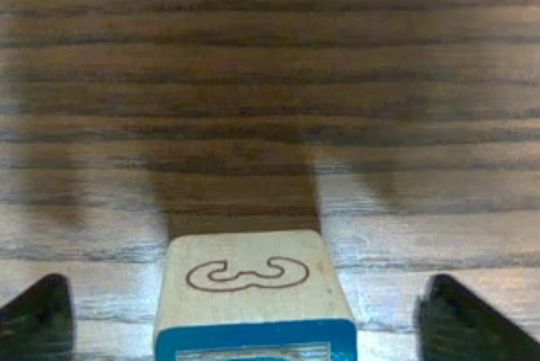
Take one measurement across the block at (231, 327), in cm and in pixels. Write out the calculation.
Real size ≈ 2.9 cm
Endpoints: (155, 327), (354, 327)
Size in pixels = 354 − 155 = 199 px
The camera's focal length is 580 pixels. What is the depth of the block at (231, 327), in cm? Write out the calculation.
Depth = focal length × real size / size in pixels = 580 × 2.9 / 199 = 8.5 cm
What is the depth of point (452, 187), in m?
0.112
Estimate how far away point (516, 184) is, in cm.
11.2
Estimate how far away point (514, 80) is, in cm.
10.8
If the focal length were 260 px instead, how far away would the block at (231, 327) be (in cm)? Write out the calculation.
Depth = focal length × real size / size in pixels = 260 × 2.9 / 199 = 3.8 cm
